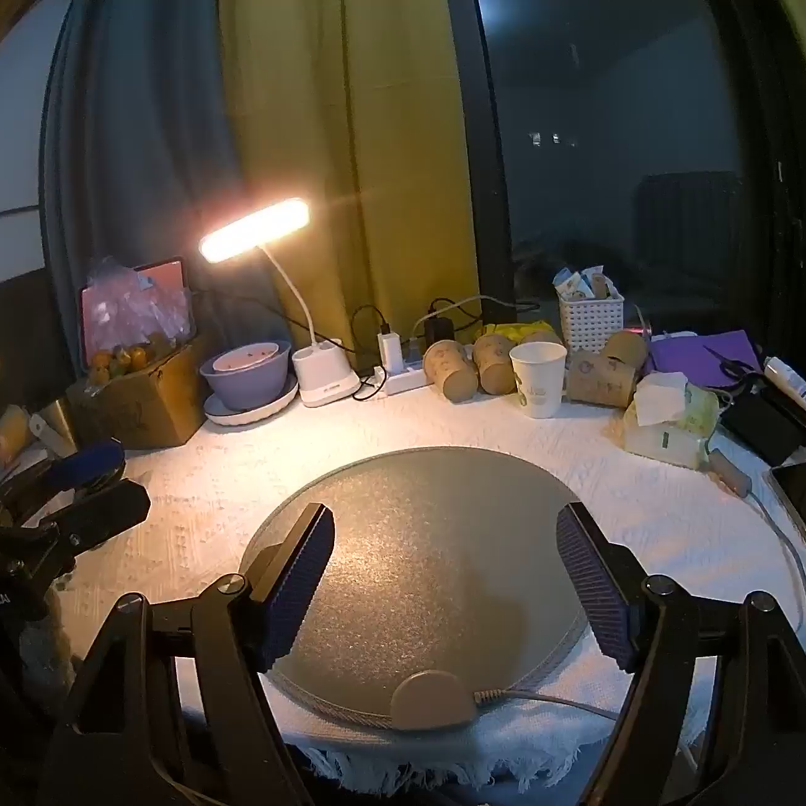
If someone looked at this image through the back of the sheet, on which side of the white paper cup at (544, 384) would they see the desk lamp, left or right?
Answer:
Right.
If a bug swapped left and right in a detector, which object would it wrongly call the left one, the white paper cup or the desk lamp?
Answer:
The white paper cup.
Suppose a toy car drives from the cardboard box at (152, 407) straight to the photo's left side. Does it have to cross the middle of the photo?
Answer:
No.
